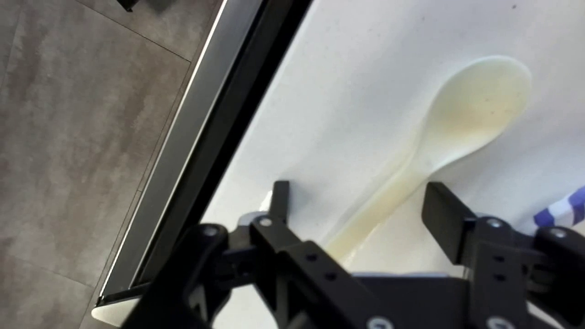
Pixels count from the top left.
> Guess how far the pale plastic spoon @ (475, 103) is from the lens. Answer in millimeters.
151
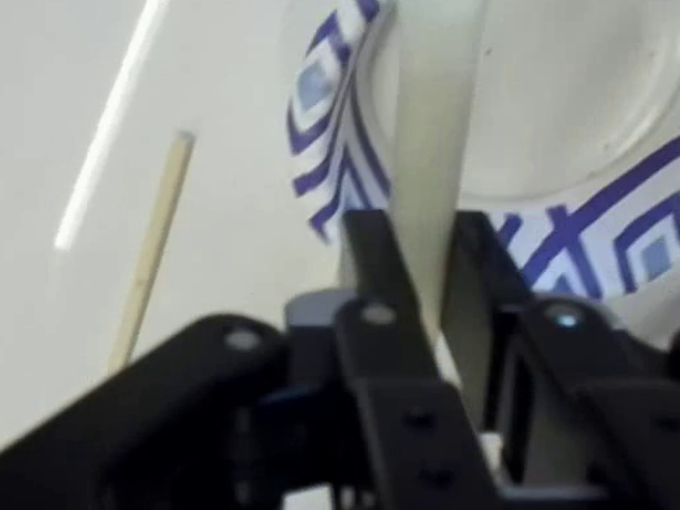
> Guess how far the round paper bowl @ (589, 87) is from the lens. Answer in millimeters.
308
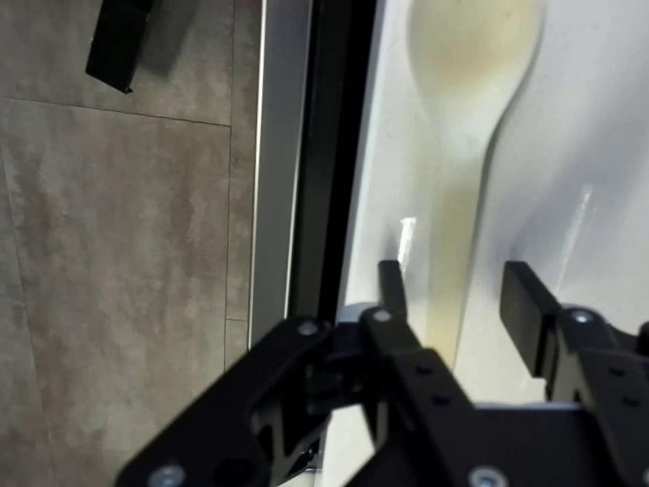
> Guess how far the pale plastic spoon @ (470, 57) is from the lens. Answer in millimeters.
139
